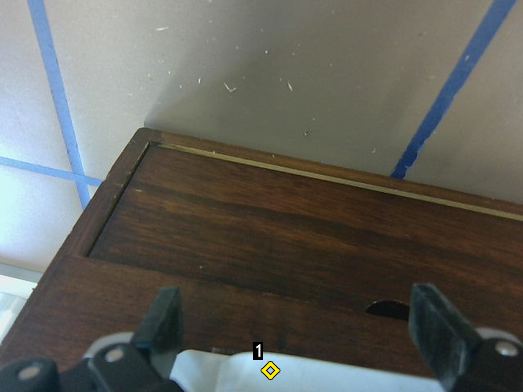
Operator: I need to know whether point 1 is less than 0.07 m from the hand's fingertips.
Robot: yes
